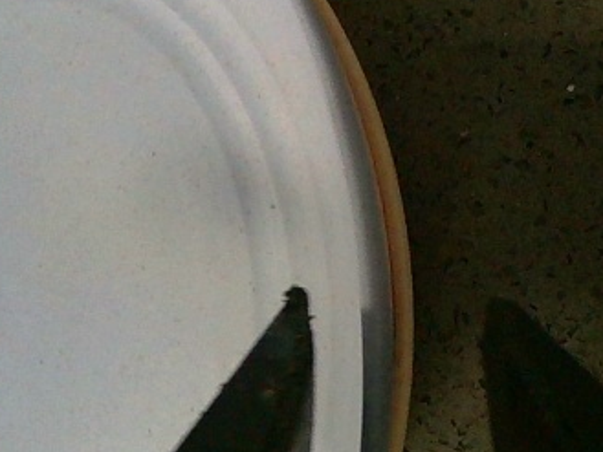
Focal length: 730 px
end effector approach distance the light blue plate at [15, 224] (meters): 0.06
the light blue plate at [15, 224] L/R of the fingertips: left
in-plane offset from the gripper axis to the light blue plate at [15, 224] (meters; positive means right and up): [-0.08, -0.03]
